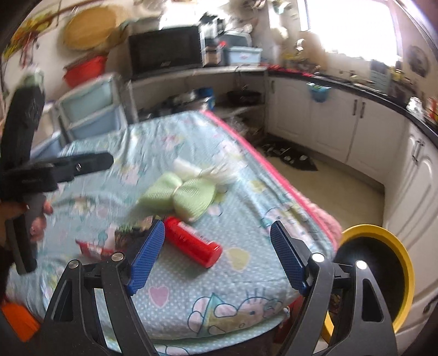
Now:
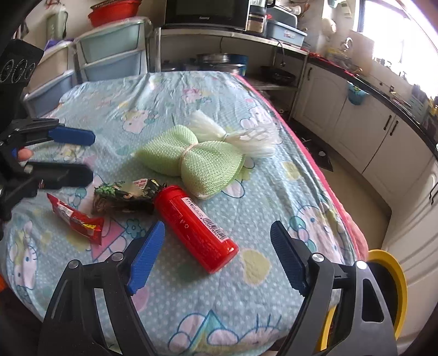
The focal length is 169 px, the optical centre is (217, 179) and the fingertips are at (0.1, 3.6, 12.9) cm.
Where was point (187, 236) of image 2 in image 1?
[186, 247]
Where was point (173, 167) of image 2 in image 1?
[168, 204]
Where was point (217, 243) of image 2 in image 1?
[205, 246]
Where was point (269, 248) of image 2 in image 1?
[247, 244]
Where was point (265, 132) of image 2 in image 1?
[227, 164]
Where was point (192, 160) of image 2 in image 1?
[179, 197]
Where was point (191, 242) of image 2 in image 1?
[190, 249]
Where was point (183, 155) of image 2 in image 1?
[173, 194]
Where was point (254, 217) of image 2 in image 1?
[232, 226]
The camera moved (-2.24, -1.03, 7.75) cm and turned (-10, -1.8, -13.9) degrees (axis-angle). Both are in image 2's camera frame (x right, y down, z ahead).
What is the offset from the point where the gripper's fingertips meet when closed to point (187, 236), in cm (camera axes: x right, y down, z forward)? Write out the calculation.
In image 1: (186, 247)
Lens distortion: small
With the camera's turn undone = (186, 247) rotated by (10, 1.8, 13.9) degrees = (182, 207)
Shift in y = 207 − 236 = -29 px
Pixels from centre = 207 − 179 = 28 px
Depth = (focal length × move down − pixels from centre × move ahead) / shift = (169 × (-1.03) − 28 × 7.75) / (-29) = (-174.07 − 217) / (-29) = -391.07 / (-29) = 13.5 cm
Right of the camera ≈ -2.5 cm
Down from the camera ≈ 4.8 cm
Offset = (right, down, depth) − fingertips = (-2.5, 4.8, 13.5) − (0.1, 3.6, 12.9) = (-2.6, 1.2, 0.6) cm
Between the fingers? maybe
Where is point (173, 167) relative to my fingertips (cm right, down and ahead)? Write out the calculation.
In image 1: (168, 204)
Lens distortion: small
With the camera's turn undone = (168, 204) rotated by (10, 1.8, 13.9) degrees = (173, 163)
Shift in y = 163 − 167 = -4 px, too small to triangulate
Depth ≈ 19.0 cm
Right of the camera ≈ -5.2 cm
Down from the camera ≈ -1.4 cm
Offset = (right, down, depth) − fingertips = (-5.2, -1.4, 19.0) − (0.1, 3.6, 12.9) = (-5.3, -5.0, 6.1) cm
Between the fingers? no
